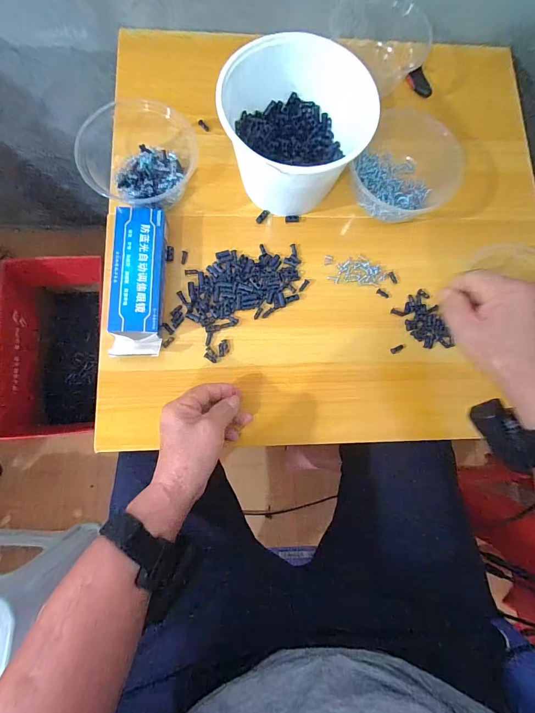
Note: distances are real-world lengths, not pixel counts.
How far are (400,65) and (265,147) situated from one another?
0.249 metres

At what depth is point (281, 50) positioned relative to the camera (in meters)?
0.360

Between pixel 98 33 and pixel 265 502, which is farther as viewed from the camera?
pixel 265 502

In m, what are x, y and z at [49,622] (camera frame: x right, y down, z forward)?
(-0.154, 0.188, 0.236)

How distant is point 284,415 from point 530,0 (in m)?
0.876

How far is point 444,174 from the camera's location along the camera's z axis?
43.2cm

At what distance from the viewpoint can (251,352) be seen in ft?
1.353

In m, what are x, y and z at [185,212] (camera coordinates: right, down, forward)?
(-0.108, -0.189, 0.439)

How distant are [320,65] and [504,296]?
0.324 meters

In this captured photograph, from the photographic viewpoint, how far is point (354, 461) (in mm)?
462

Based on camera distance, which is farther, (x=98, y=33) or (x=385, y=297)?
(x=98, y=33)

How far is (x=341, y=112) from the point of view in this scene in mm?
411

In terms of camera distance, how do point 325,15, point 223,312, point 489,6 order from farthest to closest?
point 489,6 > point 325,15 > point 223,312

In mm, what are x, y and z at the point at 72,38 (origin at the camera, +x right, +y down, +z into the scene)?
(-291, -475, 497)

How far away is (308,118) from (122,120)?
249 mm

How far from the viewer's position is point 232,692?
26.9 cm

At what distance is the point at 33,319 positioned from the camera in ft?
2.611

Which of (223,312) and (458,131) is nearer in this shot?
(223,312)

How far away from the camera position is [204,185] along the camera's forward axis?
449 millimetres

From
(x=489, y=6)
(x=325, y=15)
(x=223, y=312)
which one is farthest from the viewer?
(x=489, y=6)

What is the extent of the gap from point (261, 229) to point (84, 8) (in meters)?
0.399

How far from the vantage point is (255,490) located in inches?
33.41

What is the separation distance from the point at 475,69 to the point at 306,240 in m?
0.391
